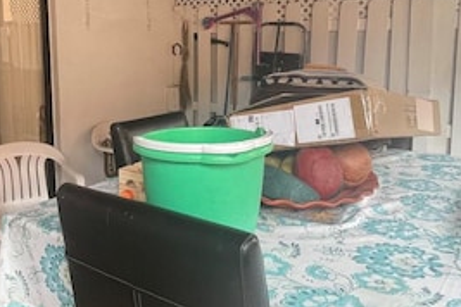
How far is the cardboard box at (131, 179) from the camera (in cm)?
127.8
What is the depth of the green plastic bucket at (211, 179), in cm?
93.9
